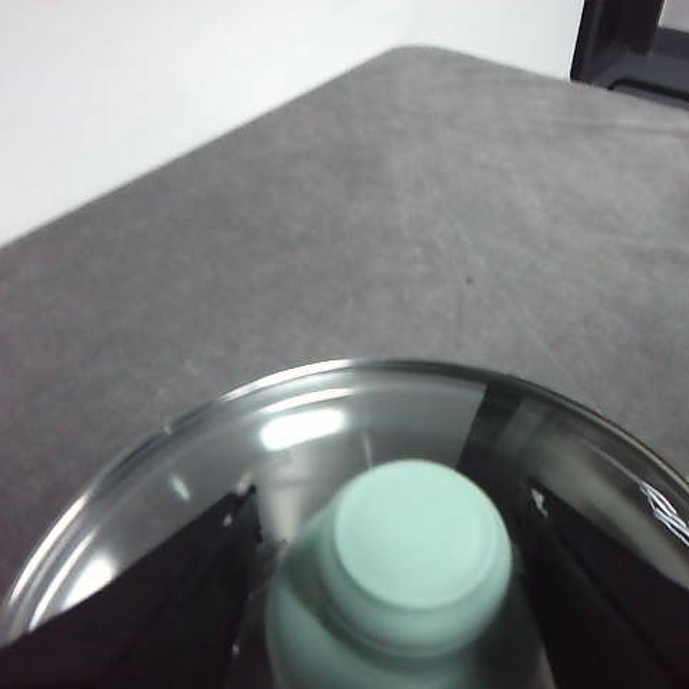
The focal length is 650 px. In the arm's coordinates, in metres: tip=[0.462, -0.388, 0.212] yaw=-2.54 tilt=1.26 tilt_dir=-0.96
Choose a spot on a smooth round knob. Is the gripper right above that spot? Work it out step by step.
Smooth round knob: at (418, 554)
Where the gripper would land: (393, 501)
Gap right in the image ~ 0.004 m
Gap up in the image ~ -0.022 m
Image right, in the arm's axes = (cos(yaw), sin(yaw)) = (cos(-2.54), sin(-2.54)) = (-0.824, -0.566)
Image up, in the arm's axes = (-sin(yaw), cos(yaw)) = (0.566, -0.824)
Move = gap right * image right + gap up * image up = 0.004 * (-0.824, -0.566) + (-0.022) * (0.566, -0.824) = (-0.016, 0.016) m
Goal = tip + move = (0.462, -0.388) + (-0.016, 0.016) = (0.446, -0.372) m
Distance to move = sqrt((-0.016)**2 + 0.016**2) = 0.023 m
Lined up (within 0.02 m)? 0.023 >= 0.02, so no
